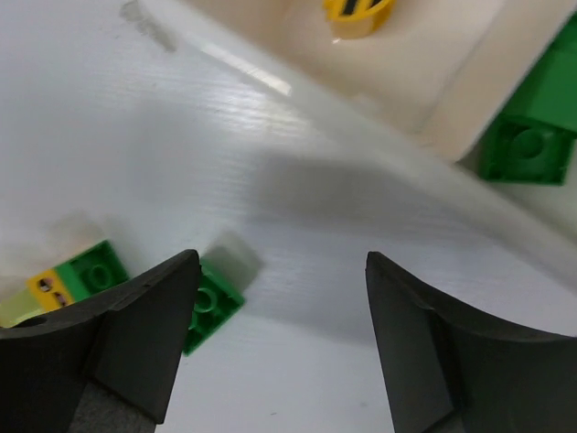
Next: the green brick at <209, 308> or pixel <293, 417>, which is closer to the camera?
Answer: The nearer to the camera, of the green brick at <209, 308> and pixel <293, 417>, is the green brick at <209, 308>.
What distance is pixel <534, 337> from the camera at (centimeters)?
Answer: The scene depth at pixel <534, 337> is 6.1 cm.
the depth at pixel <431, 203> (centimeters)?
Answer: From where the picture was taken, pixel <431, 203> is about 16.9 cm away.
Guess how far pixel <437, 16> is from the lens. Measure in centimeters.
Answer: From the viewpoint of this photo, pixel <437, 16> is 14.6 cm away.
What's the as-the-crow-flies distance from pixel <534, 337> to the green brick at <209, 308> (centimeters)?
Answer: The distance separating pixel <534, 337> and the green brick at <209, 308> is roughly 14.5 cm.
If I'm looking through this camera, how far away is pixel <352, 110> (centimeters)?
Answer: In this image, the depth of pixel <352, 110> is roughly 16.2 cm.
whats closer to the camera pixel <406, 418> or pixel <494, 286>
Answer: Out of pixel <406, 418> and pixel <494, 286>, closest to the camera is pixel <406, 418>.
